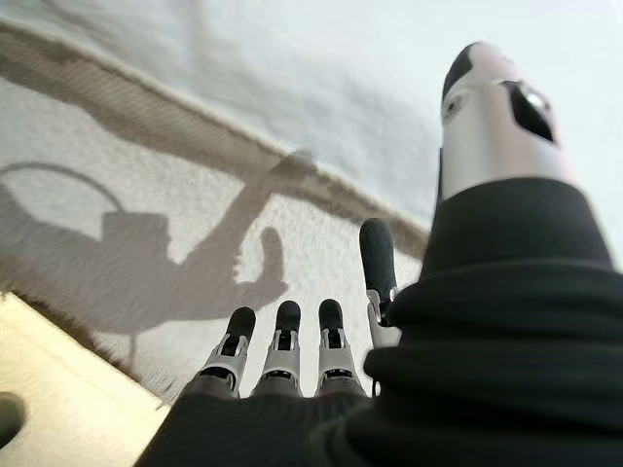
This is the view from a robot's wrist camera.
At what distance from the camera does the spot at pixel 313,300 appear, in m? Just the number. 0.207
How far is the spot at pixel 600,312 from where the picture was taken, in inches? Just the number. 1.7
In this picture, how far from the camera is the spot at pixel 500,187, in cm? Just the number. 5.3
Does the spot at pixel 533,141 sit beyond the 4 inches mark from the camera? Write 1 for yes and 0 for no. 0
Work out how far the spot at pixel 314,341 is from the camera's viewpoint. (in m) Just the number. 0.210
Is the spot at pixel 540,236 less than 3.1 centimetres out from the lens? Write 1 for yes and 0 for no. 0
